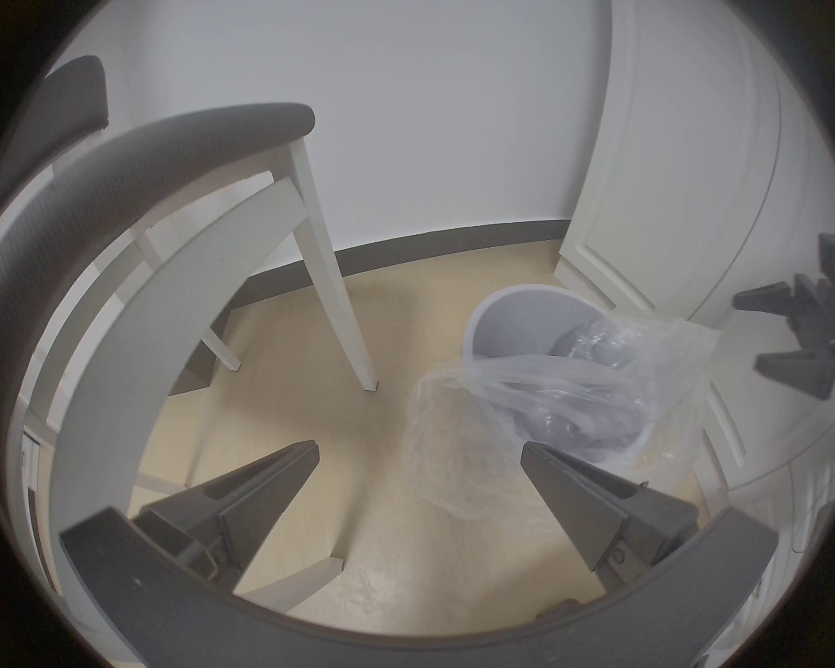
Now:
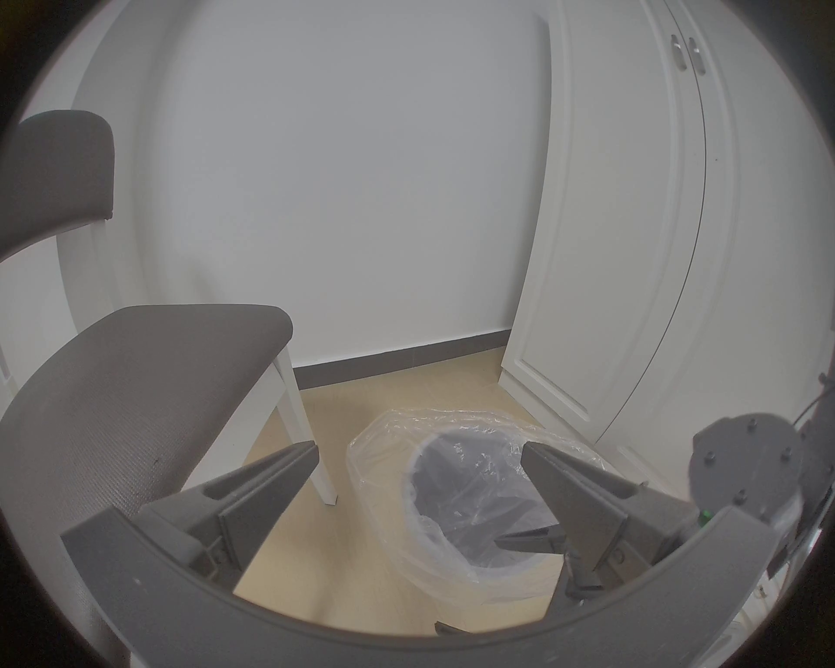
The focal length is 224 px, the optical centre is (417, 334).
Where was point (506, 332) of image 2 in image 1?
[565, 221]
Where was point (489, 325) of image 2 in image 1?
[546, 212]
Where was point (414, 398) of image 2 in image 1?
[461, 282]
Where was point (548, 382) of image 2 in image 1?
[615, 273]
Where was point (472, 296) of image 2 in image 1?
[528, 173]
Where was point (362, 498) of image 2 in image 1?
[405, 384]
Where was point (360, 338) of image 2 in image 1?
[400, 216]
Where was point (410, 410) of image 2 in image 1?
[457, 294]
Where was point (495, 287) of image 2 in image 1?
[555, 166]
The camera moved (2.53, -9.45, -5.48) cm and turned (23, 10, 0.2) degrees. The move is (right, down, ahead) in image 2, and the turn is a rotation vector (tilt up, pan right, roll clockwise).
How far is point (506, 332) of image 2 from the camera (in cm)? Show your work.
Match in image 1: (565, 221)
Lens distortion: too large to triangulate
Depth by eye ≈ 101.6 cm
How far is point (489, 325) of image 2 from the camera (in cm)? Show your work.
Match in image 1: (546, 212)
Lens distortion: too large to triangulate
Depth by eye ≈ 94.1 cm
